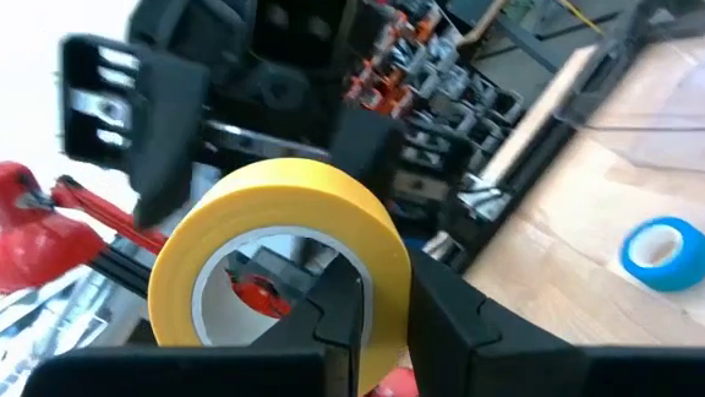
d(the spot at pixel (x=673, y=92), the spot at pixel (x=11, y=256)) (millimeters): 779
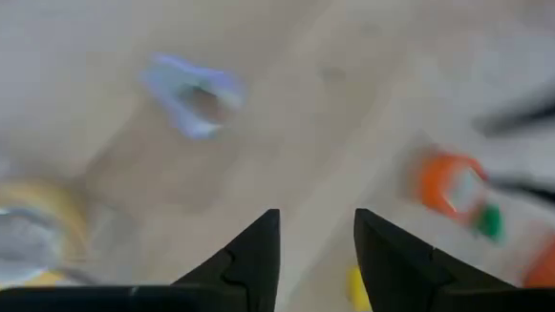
d(the spot at pixel (x=432, y=10), the spot at pixel (x=525, y=55)) (millimeters): 144
